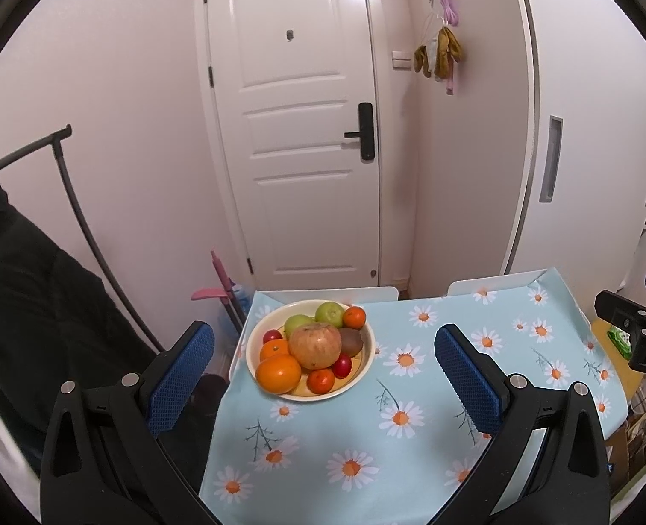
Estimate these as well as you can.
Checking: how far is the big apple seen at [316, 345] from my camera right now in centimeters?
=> 32.1 cm or so.
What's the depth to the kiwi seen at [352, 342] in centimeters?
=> 37.9 cm from the camera.
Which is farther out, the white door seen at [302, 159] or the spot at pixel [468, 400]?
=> The farther one is the white door seen at [302, 159].
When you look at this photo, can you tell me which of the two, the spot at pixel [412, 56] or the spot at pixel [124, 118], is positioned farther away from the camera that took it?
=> That's the spot at pixel [412, 56].
